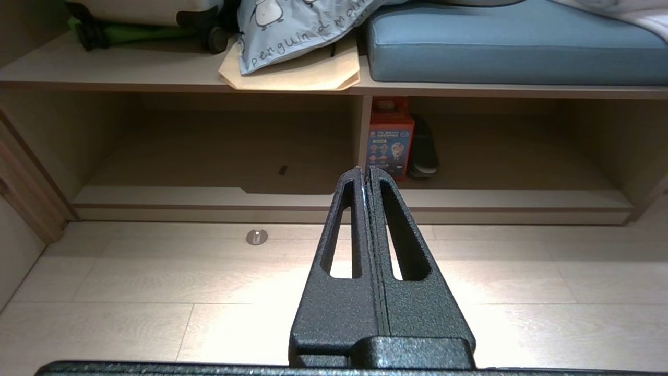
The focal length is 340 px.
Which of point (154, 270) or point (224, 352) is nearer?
point (224, 352)

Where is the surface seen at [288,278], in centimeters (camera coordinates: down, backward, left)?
(21.9, -86.4, 12.0)

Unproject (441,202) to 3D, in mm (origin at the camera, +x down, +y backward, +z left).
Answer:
(28, -962, -300)

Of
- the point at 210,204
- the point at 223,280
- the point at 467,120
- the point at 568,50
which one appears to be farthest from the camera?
the point at 467,120

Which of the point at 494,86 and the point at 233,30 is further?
the point at 233,30

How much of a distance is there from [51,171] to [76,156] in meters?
0.098

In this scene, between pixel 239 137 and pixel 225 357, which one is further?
pixel 239 137

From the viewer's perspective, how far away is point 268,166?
1.068 meters

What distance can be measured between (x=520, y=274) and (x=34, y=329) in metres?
1.178

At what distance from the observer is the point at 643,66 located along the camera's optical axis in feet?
2.307

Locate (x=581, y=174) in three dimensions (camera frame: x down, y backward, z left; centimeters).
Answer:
(-5.6, -105.9, -77.3)

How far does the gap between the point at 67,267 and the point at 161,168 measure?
36.2cm

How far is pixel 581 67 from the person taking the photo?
2.308 feet

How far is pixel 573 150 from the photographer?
1.157m

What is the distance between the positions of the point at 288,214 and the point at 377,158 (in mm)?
298

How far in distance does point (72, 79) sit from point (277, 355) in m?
0.736

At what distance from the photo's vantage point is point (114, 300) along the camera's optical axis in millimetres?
815

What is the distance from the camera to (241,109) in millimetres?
1303

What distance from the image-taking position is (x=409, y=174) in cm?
102.0

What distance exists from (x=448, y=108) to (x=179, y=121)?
40.17 inches

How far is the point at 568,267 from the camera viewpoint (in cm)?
90.3

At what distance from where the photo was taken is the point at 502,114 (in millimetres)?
1320

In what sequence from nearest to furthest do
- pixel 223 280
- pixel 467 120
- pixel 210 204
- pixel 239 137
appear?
pixel 223 280
pixel 210 204
pixel 239 137
pixel 467 120
